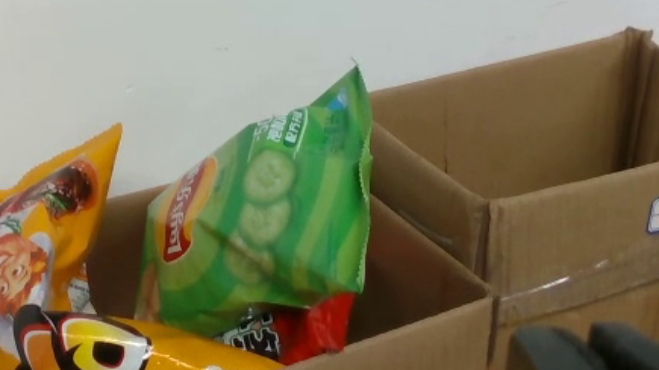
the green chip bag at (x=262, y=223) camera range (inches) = 17.7
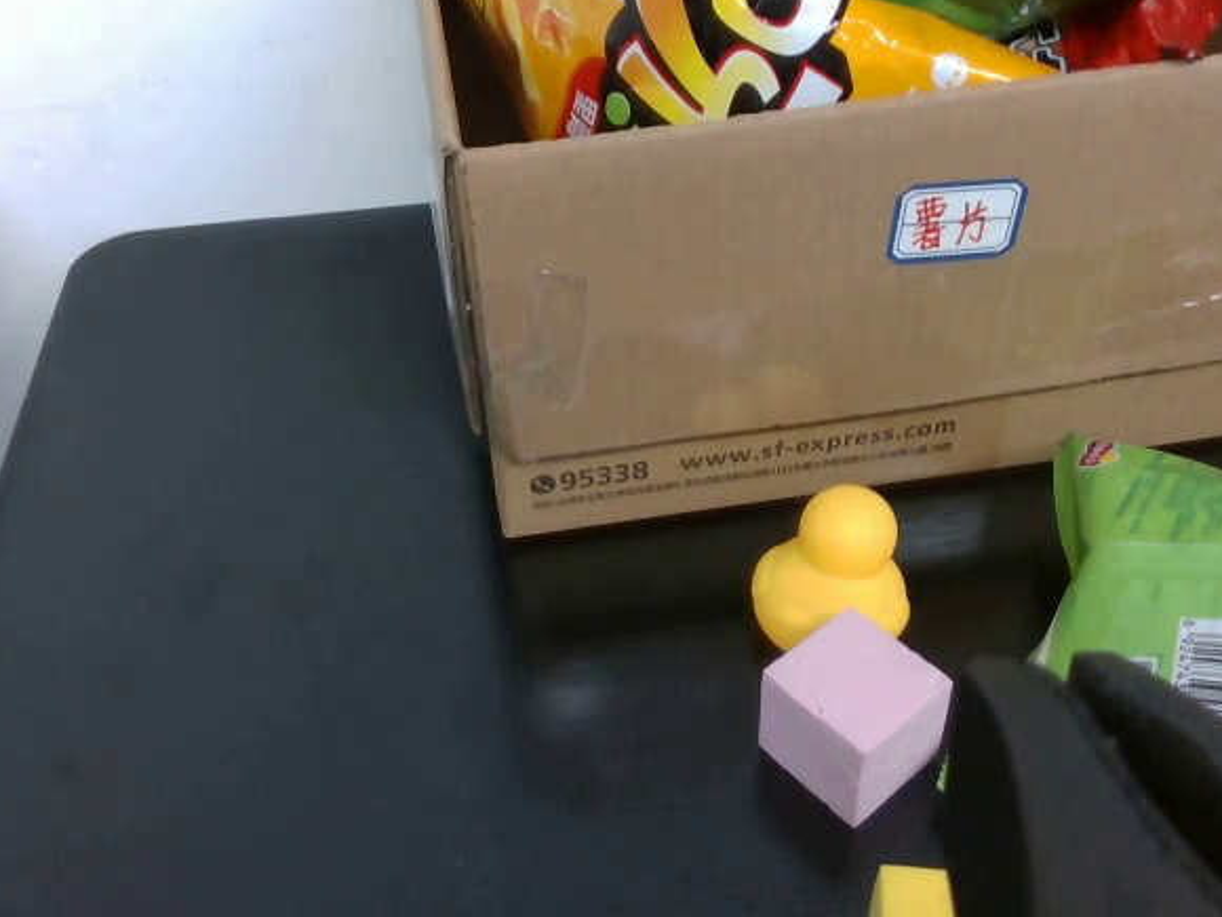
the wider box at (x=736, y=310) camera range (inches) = 15.1
